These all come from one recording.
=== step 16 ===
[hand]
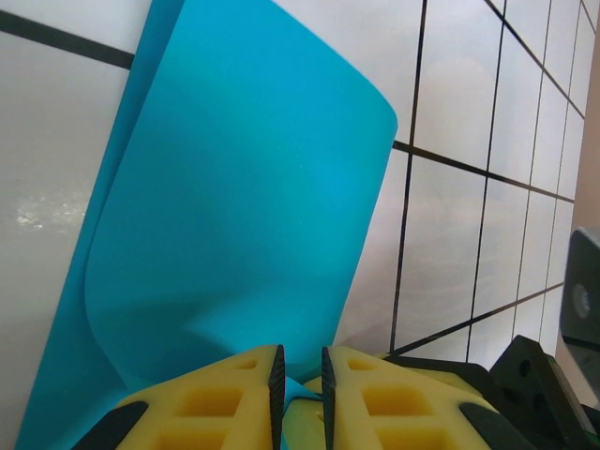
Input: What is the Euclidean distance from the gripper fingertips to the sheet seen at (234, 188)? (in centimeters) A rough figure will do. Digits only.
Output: 5
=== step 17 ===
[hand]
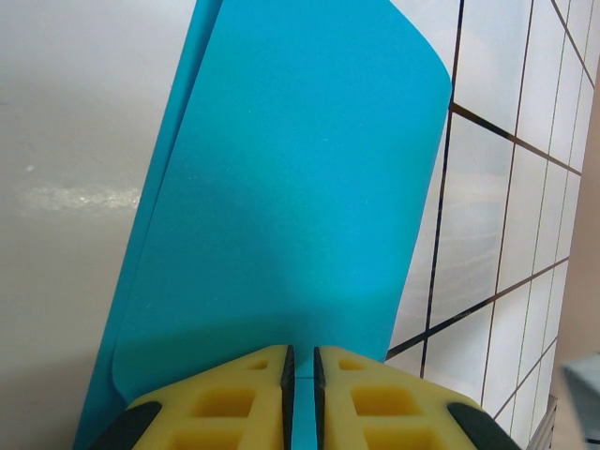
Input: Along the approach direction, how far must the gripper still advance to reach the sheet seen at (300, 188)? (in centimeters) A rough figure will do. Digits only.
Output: 2
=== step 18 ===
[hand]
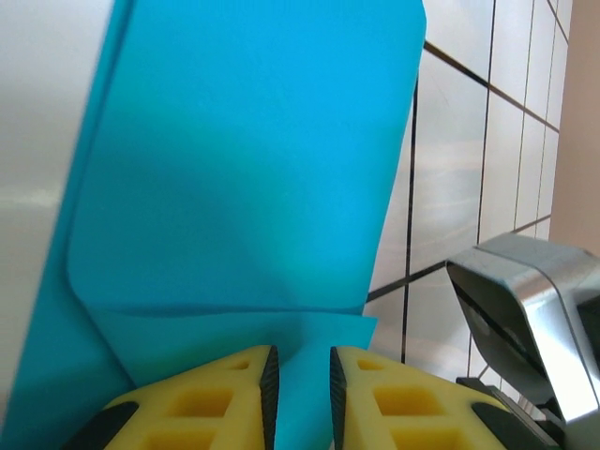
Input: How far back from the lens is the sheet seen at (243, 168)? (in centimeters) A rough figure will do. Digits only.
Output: 9
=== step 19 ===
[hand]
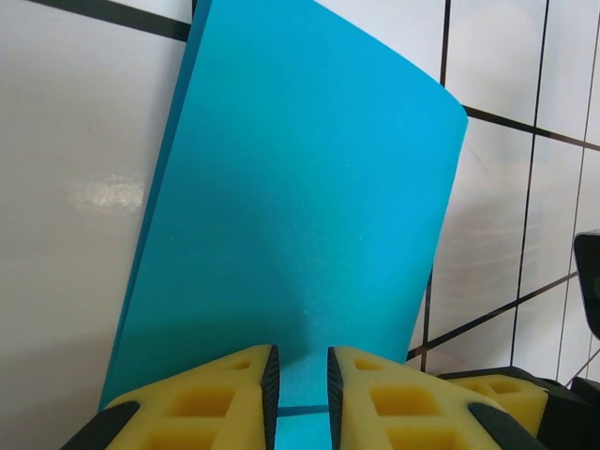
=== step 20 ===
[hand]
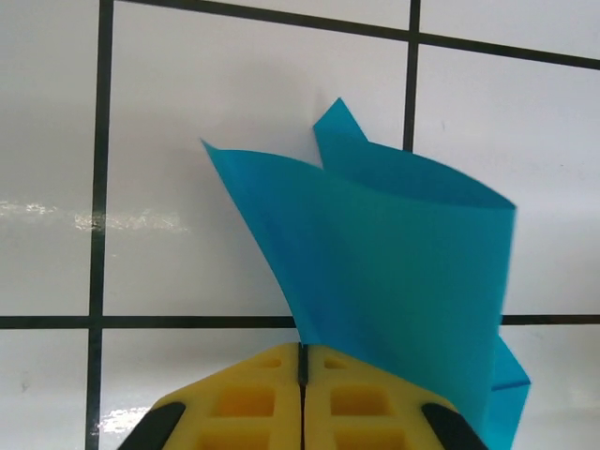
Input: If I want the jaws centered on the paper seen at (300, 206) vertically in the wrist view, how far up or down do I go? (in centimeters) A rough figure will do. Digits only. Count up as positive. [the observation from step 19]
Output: +3
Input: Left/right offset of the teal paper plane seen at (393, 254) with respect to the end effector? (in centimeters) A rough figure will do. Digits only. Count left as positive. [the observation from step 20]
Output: -3
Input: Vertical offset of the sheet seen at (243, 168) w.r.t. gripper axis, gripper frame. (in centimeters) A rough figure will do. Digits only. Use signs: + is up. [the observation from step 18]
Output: +5
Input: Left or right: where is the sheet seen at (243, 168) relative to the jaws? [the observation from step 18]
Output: left
